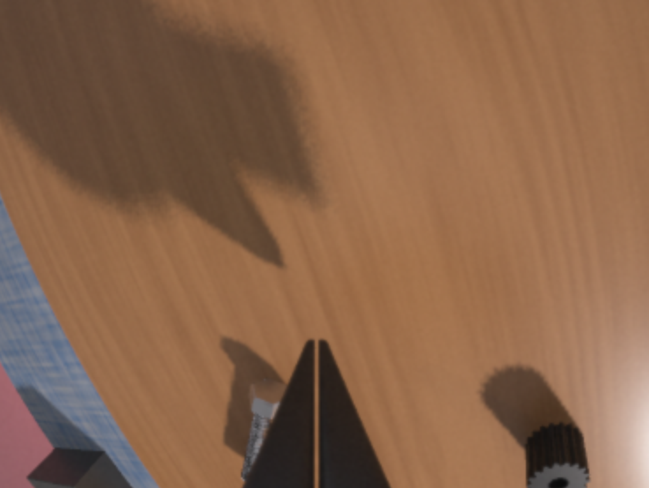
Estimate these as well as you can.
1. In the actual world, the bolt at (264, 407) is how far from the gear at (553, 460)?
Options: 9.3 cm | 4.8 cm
9.3 cm
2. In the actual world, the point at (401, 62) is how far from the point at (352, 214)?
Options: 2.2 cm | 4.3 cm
4.3 cm
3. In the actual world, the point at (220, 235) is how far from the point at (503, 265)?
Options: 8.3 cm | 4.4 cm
8.3 cm
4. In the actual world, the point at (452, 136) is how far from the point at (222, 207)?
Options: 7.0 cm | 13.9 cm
7.0 cm
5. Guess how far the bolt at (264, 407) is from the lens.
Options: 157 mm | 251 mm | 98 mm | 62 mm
157 mm
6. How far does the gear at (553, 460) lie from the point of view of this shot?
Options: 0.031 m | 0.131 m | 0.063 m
0.131 m
